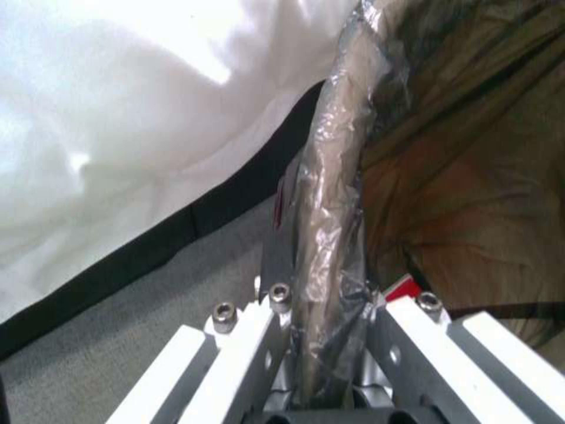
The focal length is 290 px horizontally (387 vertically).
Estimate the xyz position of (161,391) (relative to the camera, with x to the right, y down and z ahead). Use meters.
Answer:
(-0.029, 0.032, 0.071)

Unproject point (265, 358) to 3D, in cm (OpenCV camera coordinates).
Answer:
(-0.5, 3.2, 8.6)

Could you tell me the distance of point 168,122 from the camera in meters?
0.157

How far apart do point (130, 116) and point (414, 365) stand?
14.6 centimetres

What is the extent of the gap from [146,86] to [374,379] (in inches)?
5.52

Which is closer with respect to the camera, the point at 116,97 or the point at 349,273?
the point at 349,273

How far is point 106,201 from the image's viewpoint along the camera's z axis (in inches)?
6.40

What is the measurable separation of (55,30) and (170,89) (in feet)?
0.158

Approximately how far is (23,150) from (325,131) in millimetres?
131

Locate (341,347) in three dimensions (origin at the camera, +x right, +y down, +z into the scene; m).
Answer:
(0.019, 0.032, 0.092)

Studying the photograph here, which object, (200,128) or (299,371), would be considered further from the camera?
(200,128)

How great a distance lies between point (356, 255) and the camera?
0.327 ft

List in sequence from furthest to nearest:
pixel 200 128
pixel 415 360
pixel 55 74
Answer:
pixel 200 128 > pixel 55 74 > pixel 415 360

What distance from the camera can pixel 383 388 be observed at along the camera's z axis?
0.095 metres

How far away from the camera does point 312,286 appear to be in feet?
0.301

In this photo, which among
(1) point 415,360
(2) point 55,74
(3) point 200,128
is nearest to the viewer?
(1) point 415,360

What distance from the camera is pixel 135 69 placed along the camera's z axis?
0.137 m

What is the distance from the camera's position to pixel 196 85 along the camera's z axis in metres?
0.158

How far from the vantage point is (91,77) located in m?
0.129

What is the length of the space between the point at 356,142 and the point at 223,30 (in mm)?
98

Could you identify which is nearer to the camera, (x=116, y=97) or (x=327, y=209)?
(x=327, y=209)

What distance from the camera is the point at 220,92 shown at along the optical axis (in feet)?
0.557

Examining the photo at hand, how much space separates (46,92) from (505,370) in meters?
0.177
